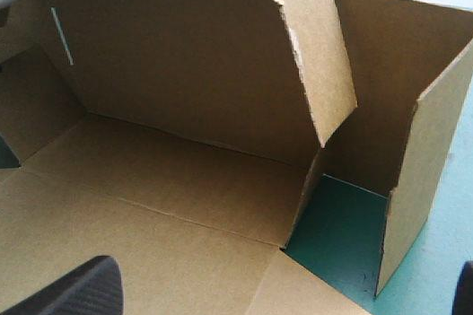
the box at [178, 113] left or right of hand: left
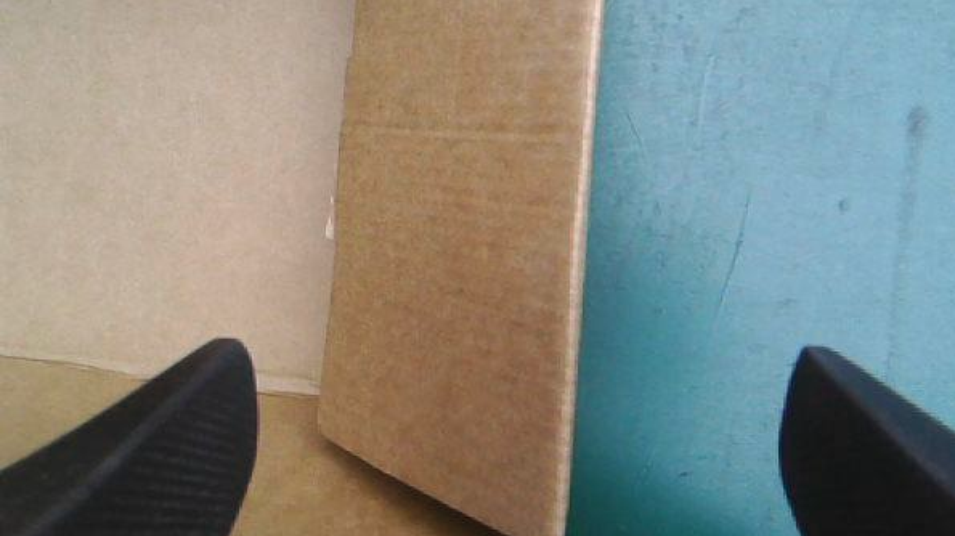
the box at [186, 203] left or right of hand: left
